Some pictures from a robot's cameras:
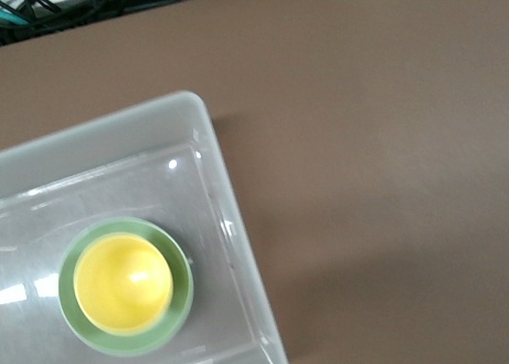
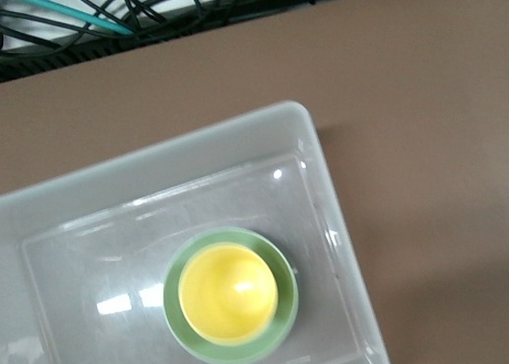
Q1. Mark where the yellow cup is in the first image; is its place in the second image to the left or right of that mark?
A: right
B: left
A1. A

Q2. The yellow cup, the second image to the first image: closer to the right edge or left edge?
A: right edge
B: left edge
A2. B

